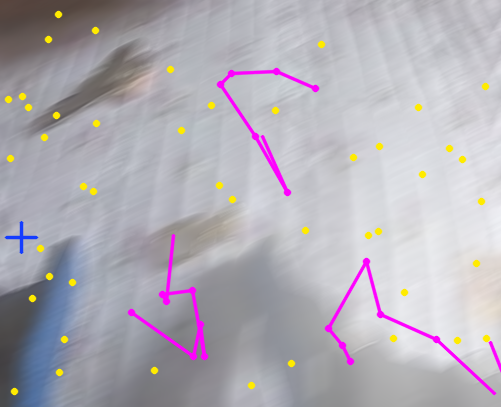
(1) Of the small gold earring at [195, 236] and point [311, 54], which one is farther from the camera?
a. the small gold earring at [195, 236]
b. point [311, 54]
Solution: b.
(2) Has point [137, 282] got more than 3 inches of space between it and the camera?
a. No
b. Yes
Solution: b.
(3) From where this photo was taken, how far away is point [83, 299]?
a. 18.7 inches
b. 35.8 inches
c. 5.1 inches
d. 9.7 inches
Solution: c.
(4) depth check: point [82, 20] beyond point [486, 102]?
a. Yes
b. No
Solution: a.
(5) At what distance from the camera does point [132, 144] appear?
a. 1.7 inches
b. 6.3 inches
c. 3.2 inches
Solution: b.
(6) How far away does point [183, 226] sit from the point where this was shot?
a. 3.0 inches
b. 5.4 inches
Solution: b.
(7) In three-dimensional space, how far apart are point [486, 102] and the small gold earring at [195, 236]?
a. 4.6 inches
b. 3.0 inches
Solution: a.
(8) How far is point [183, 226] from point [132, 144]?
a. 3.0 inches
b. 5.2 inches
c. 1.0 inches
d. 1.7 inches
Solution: d.
